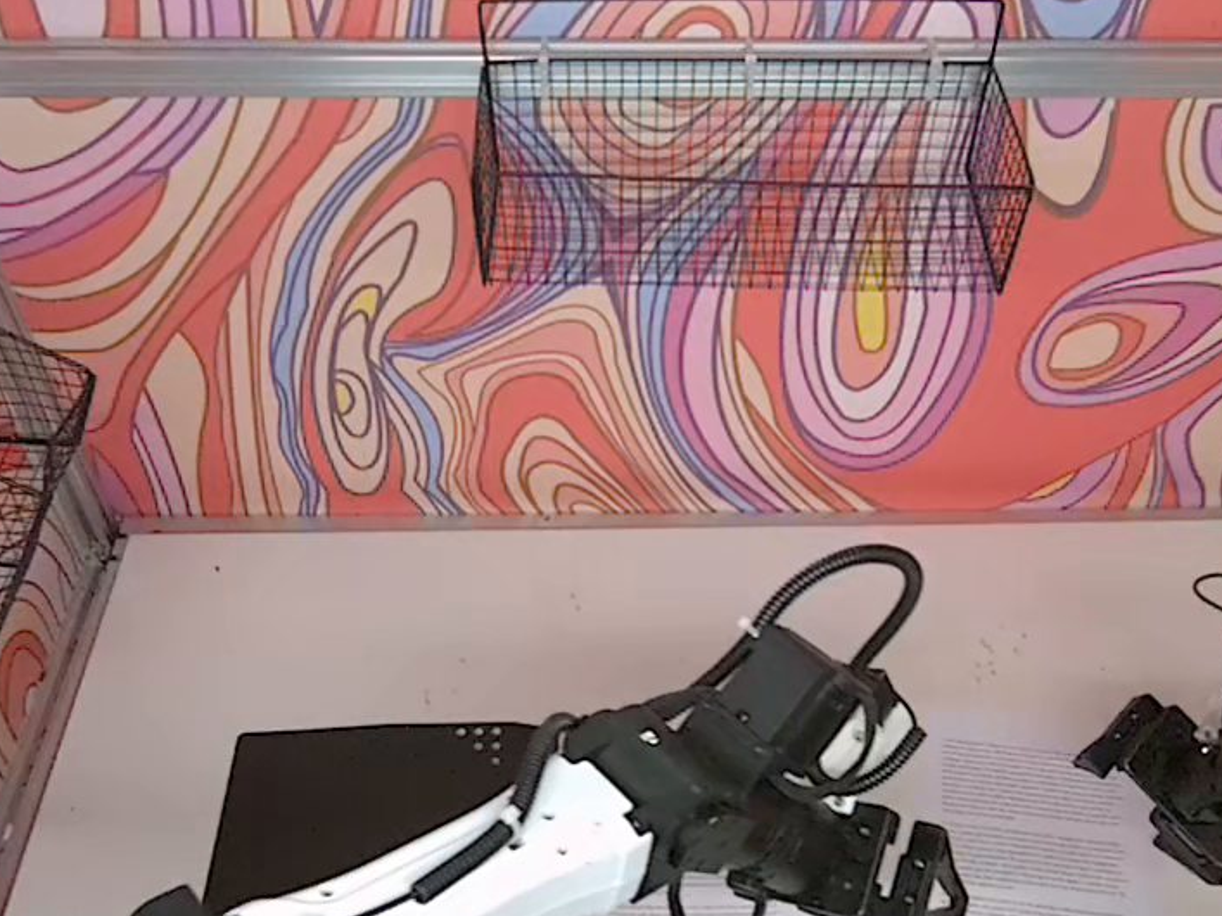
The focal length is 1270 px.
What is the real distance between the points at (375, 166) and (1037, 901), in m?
0.777
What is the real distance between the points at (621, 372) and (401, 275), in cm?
21.2
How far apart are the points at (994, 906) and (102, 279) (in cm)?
89.3
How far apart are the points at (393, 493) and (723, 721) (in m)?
0.695
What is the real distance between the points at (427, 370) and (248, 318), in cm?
16.0
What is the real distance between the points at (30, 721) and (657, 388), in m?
0.642
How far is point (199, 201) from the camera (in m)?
1.017
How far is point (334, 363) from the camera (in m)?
1.141
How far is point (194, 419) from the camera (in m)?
1.175
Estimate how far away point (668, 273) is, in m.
1.094
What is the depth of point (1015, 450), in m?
1.232
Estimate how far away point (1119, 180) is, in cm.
102.4
